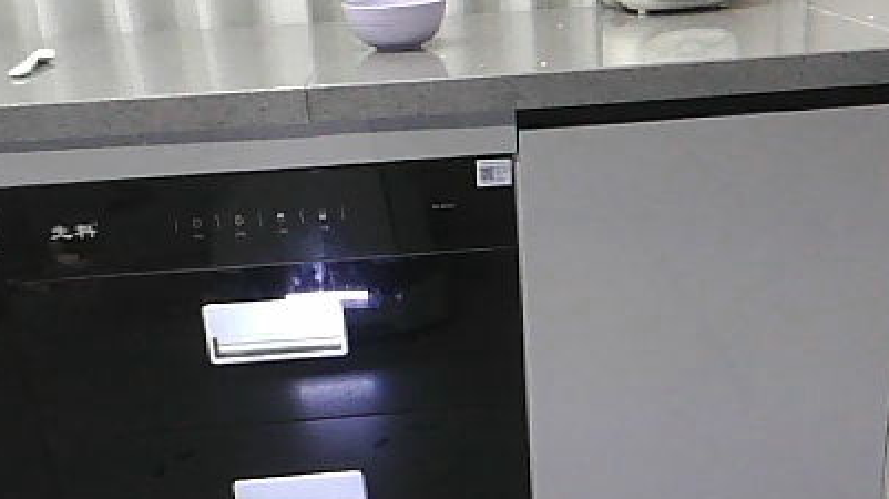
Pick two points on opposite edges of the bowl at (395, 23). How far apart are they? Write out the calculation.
True span ≈ 11.3 cm
Edges: (349, 23), (440, 23)
Span in pixels = 440 − 349 = 91 px
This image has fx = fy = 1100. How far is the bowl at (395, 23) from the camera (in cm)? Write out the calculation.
Distance = focal length × true span ÷ span in pixels = 1100 × 11.3 ÷ 91 = 136.6 cm
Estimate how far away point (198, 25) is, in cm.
177.1
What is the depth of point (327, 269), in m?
1.283
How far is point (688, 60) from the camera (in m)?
1.214
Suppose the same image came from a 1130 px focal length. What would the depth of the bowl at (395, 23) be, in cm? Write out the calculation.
Distance = focal length × true span ÷ span in pixels = 1130 × 11.3 ÷ 91 = 140.3 cm
